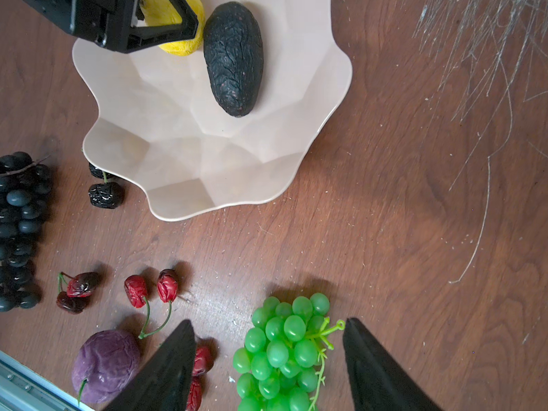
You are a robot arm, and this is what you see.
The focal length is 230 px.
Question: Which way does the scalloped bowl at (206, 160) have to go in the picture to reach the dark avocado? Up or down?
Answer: up

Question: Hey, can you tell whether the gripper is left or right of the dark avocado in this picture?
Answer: right

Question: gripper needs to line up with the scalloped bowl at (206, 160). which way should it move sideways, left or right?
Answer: left

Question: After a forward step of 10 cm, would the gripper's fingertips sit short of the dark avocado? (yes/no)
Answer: yes

